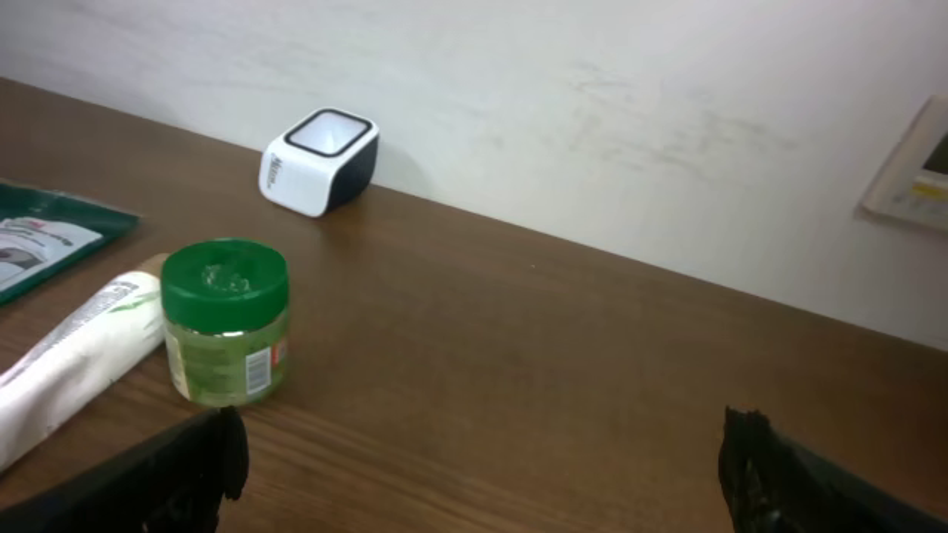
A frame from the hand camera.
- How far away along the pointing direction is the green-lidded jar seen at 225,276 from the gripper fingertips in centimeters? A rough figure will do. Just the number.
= 17
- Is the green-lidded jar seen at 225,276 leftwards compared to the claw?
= Yes
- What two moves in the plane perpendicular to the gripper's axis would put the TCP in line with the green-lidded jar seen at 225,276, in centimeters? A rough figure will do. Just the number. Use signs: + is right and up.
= [-14, -5]
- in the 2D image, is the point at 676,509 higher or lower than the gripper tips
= Lower
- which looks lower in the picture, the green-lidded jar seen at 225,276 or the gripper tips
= The gripper tips
